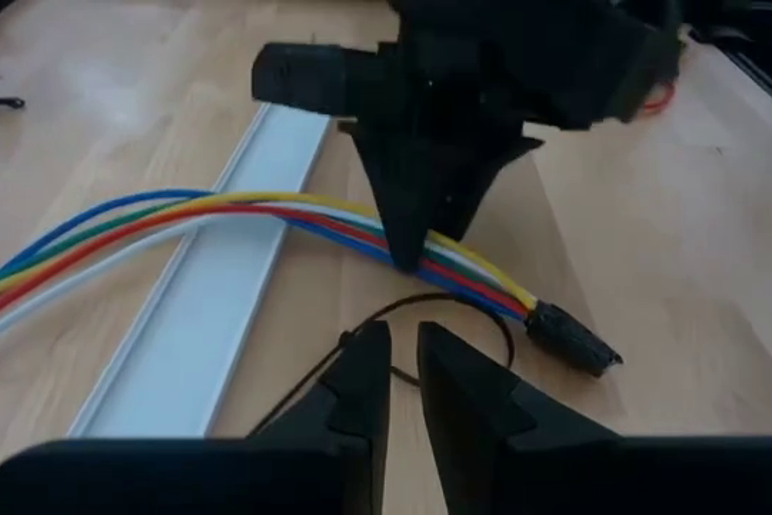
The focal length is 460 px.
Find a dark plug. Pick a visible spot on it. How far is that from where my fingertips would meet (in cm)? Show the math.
Where the fingertips would meet: at (409, 342), depth ≈ 11.0 cm
Dark plug: at (573, 339), depth ≈ 21.1 cm
Ahead = object depth - fingertip depth = 21.1 - 11.0 = 10.1 cm
Right of the fingertips ≈ 8.5 cm
Down from the fingertips ≈ 1.7 cm
Distance = √(ahead² + right² + down²) = √(10.1² + 8.5² + 1.7²) = 13.3 cm
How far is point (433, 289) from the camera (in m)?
0.25
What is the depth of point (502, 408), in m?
0.07
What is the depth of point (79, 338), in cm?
21.3
